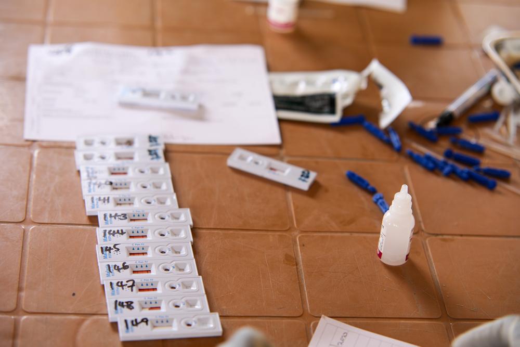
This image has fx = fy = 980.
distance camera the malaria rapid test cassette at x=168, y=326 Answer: 67.2 cm.
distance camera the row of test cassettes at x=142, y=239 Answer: 72.0 cm.
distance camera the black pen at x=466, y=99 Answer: 88.3 cm.
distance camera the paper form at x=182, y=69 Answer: 87.8 cm.
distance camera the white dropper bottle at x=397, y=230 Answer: 71.1 cm.
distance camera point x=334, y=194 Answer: 78.2 cm.
